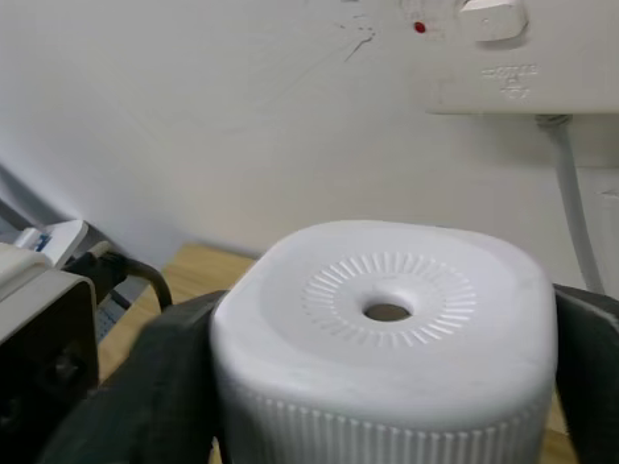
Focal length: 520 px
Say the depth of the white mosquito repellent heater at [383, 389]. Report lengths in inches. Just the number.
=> 2.6
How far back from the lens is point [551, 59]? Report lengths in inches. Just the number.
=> 5.4
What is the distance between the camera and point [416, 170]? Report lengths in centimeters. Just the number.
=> 26.1
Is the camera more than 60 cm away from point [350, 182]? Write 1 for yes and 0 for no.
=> 0
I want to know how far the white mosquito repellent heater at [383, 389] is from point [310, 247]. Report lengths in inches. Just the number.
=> 1.8
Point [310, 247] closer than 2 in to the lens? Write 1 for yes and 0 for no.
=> 0
